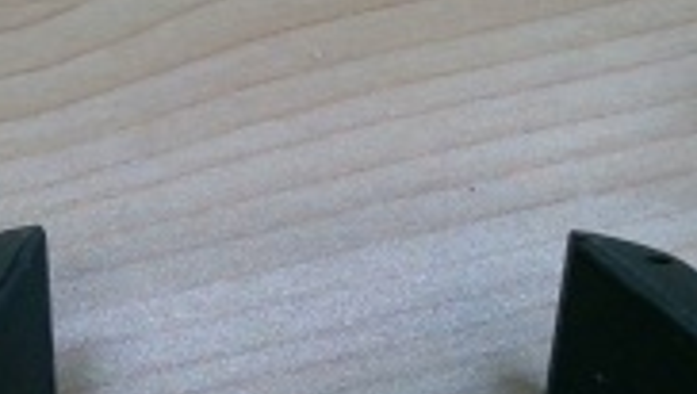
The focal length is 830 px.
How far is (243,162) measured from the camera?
0.416 feet

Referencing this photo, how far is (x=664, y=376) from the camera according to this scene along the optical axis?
0.259ft

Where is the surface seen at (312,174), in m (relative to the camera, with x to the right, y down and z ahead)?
(-0.006, -0.003, 0.127)

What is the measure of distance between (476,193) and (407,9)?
0.124 feet

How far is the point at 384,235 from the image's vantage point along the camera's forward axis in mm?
124

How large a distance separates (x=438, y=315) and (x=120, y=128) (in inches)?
2.20

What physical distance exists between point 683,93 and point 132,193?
91 mm

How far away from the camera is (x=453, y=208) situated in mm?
128

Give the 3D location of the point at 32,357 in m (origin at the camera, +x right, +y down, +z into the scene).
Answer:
(-0.033, 0.017, 0.083)

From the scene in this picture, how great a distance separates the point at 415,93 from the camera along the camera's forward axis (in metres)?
0.138

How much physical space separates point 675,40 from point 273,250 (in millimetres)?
80

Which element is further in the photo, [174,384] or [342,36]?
[342,36]

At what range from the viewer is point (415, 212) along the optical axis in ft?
0.415

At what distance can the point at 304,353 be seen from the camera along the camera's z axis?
112 millimetres

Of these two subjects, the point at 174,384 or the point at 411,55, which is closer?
the point at 174,384

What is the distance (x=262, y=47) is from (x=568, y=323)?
70mm

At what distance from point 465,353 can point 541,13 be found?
6.6 cm

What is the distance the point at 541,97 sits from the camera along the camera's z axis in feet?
0.463

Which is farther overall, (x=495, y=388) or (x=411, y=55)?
(x=411, y=55)

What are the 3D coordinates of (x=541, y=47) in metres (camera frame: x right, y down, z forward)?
(0.032, -0.025, 0.147)

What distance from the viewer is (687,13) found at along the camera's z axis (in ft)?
0.511
